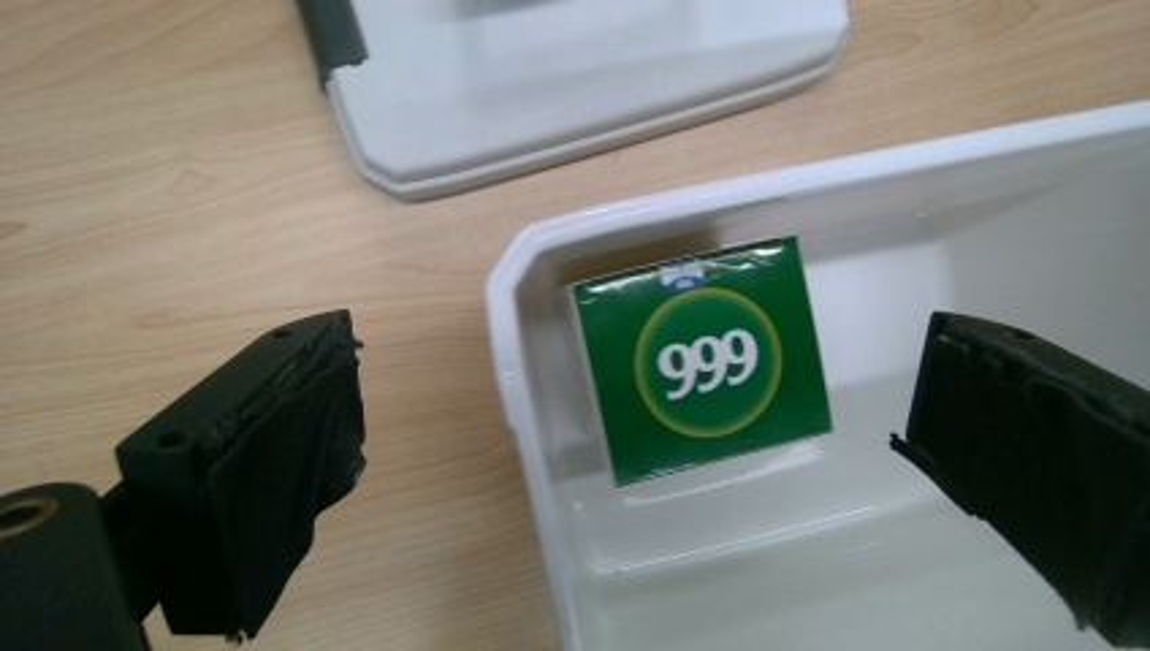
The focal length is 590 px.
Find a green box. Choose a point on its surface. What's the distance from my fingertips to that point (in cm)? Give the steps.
Where the fingertips would meet: at (625, 364), depth: about 11.4 cm
Green box: at (701, 340), depth: about 21.2 cm
Ahead = object depth - fingertip depth = 21.2 - 11.4 = 9.8 cm
Right of the fingertips: about 3.6 cm
Down from the fingertips: about -0.2 cm
Total distance = sqrt(ahead^2 + right^2 + down^2) = sqrt(9.8^2 + 3.6^2 + (-0.2)^2) = 10.4 cm
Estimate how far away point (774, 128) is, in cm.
29.4
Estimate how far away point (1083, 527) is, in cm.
6.7
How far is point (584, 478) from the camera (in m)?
0.288
